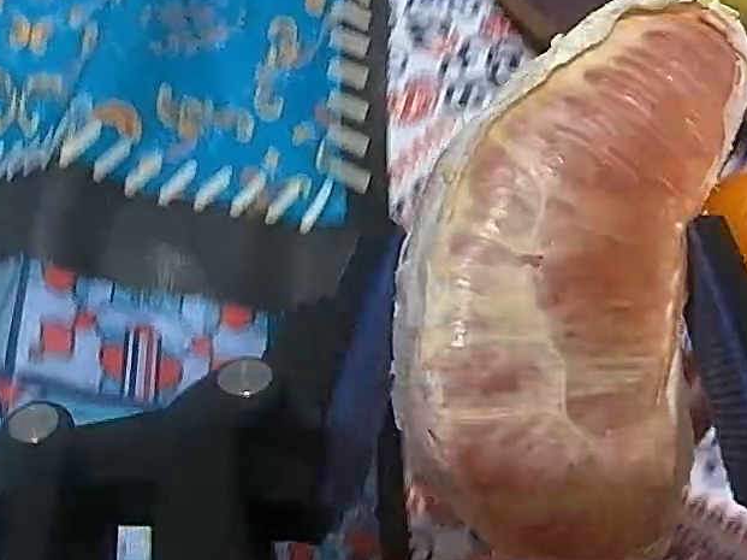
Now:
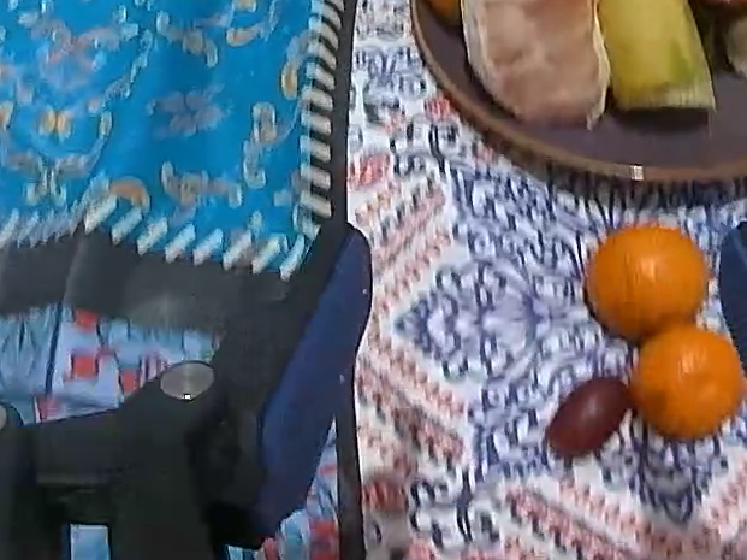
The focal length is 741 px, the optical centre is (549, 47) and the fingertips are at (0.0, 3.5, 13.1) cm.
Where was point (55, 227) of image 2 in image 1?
[24, 160]
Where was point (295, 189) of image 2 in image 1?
[320, 122]
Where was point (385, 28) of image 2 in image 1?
out of view
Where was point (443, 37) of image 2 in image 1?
out of view
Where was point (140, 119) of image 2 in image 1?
[131, 32]
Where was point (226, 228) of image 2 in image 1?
[235, 166]
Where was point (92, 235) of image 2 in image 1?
[69, 170]
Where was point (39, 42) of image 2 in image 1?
out of view
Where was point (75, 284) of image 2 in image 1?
[46, 232]
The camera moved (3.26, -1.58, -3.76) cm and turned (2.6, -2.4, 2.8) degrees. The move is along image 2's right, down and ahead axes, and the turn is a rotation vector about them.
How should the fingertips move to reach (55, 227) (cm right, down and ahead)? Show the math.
Match in image 1: (24, 160)
Lens distortion: too large to triangulate
Depth by eye: about 20.9 cm
Right of the camera: about -17.1 cm
Down from the camera: about 6.2 cm
Offset = (right, down, depth) - fingertips = (-17.1, 6.2, 20.9) - (0.0, 3.5, 13.1) = (-17.1, 2.7, 7.8) cm
Between the fingers? no
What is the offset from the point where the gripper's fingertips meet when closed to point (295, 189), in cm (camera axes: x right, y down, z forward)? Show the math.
Match in image 1: (320, 122)
Lens distortion: too large to triangulate
Depth by eye: about 24.4 cm
Right of the camera: about -8.9 cm
Down from the camera: about 4.9 cm
Offset = (right, down, depth) - fingertips = (-8.9, 4.9, 24.4) - (0.0, 3.5, 13.1) = (-8.9, 1.4, 11.3) cm
Between the fingers? no
